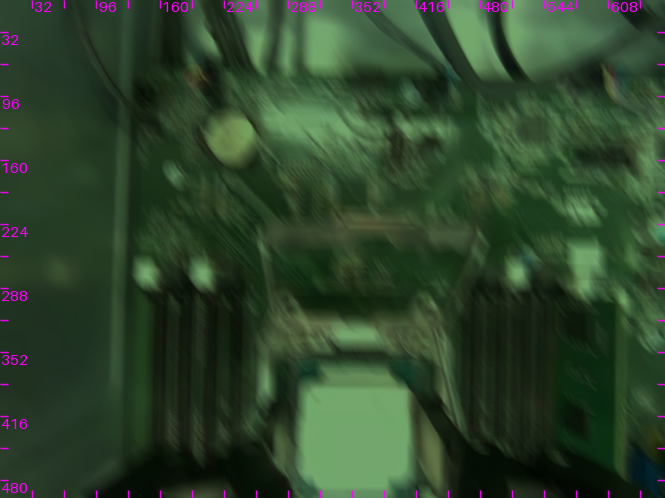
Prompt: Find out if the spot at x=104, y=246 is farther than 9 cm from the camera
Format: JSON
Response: {"value": true}

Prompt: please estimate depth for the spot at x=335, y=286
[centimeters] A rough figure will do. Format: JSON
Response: {"value_cm": 17}

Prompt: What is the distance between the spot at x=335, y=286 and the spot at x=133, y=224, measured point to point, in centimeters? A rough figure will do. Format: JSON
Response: {"value_cm": 9}

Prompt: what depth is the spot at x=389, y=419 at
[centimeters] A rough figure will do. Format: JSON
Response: {"value_cm": 15}

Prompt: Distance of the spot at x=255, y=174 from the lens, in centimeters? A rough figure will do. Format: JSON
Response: {"value_cm": 17}

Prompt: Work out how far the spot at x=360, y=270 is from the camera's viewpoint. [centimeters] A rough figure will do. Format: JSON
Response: {"value_cm": 17}

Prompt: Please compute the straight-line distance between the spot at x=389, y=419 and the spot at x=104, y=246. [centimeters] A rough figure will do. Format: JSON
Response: {"value_cm": 12}

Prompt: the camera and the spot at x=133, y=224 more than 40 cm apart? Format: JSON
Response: {"value": false}

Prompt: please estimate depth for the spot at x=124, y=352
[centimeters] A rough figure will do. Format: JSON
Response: {"value_cm": 16}

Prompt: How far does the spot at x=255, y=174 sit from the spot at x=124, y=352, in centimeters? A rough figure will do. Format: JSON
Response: {"value_cm": 9}

